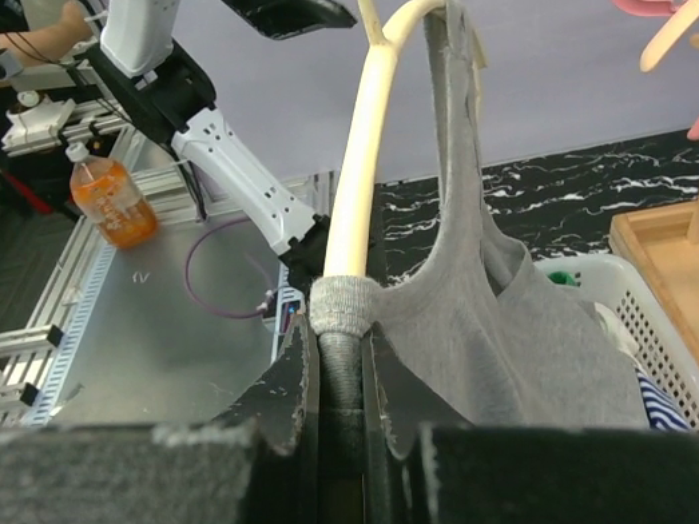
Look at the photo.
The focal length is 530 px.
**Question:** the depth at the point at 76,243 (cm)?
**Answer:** Roughly 103.0 centimetres from the viewpoint.

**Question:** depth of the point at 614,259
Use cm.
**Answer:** Its depth is about 58.4 centimetres.

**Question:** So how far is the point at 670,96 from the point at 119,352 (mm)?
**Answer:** Close to 996 millimetres.

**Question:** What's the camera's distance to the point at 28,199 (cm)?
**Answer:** The camera is 258.4 centimetres from the point at 28,199.

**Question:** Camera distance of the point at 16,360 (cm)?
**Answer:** 85.3 centimetres or so.

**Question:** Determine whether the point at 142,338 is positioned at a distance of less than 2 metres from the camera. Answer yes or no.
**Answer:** Yes

